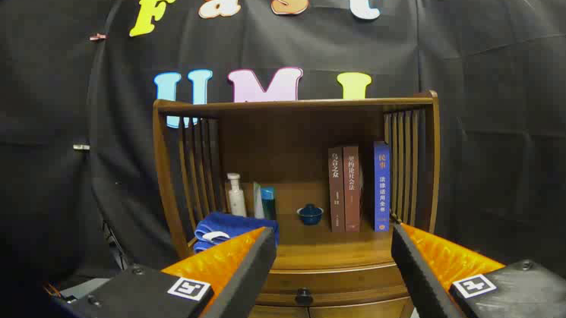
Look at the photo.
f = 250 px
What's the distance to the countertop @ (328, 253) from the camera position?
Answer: 0.535 m
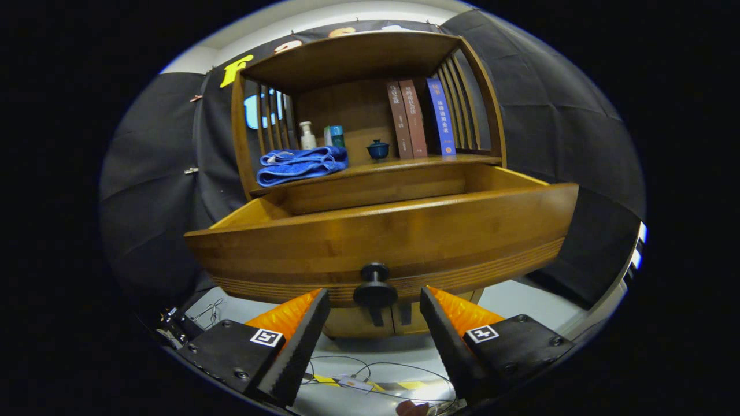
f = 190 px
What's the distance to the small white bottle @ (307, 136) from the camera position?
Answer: 0.506 m
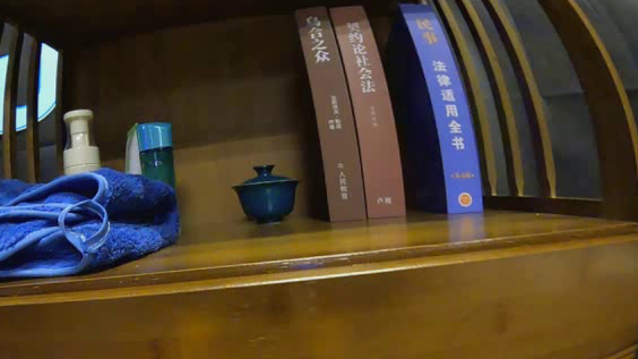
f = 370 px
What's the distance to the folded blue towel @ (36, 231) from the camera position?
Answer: 0.155 m
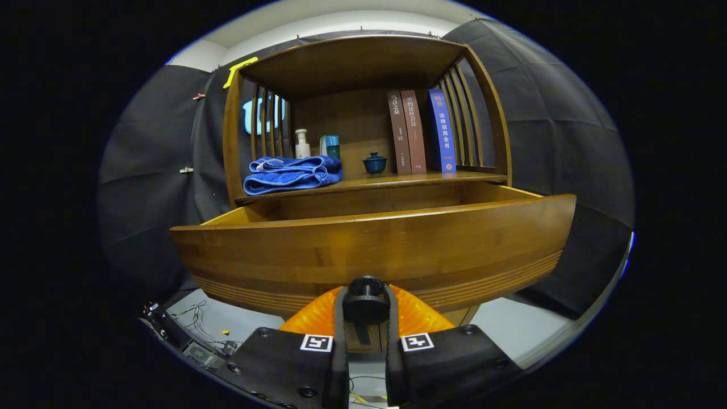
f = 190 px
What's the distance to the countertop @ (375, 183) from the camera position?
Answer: 0.297 m
